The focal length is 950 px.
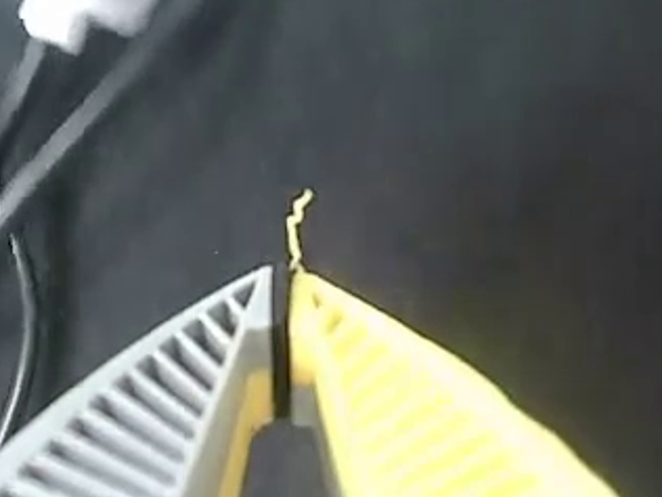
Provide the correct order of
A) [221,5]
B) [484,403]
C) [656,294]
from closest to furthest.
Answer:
[484,403] < [656,294] < [221,5]

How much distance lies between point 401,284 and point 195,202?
0.138 ft

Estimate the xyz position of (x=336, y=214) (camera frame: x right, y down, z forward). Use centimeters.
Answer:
(0.1, -0.6, 17.5)

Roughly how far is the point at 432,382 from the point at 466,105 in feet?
0.260

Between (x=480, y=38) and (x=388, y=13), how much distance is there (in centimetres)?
1.8

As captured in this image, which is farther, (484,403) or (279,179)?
(279,179)

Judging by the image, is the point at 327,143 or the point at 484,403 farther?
the point at 327,143

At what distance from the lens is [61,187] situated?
186 mm

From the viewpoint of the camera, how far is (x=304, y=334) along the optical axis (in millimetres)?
117

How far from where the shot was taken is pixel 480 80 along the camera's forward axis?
0.173 meters

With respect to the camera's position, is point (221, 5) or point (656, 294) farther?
point (221, 5)

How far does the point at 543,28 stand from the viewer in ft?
0.565

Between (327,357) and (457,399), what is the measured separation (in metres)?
0.016

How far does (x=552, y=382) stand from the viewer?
0.164 metres

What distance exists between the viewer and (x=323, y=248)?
0.572ft

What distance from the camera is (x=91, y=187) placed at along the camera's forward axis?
0.185 metres

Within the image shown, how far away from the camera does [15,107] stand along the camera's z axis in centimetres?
18.8

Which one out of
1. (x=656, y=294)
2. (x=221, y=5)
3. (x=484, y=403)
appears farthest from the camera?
(x=221, y=5)

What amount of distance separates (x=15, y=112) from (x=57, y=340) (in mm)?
46

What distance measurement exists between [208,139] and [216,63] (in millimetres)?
15

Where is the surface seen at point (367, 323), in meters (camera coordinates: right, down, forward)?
(0.004, 0.009, 0.118)

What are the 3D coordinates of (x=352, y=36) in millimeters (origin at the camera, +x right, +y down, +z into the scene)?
(4, -40, 179)

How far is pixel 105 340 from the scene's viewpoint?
0.180 meters
